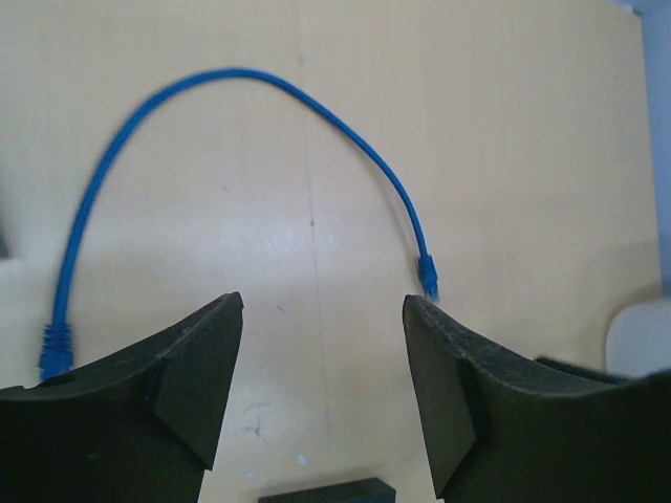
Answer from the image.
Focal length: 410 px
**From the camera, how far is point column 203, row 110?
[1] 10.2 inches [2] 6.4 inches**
1

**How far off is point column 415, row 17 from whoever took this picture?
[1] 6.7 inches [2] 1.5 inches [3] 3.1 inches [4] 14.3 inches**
4

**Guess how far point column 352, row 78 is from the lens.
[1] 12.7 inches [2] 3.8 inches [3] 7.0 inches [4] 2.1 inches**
1

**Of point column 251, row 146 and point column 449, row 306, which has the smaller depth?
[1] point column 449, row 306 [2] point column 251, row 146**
2

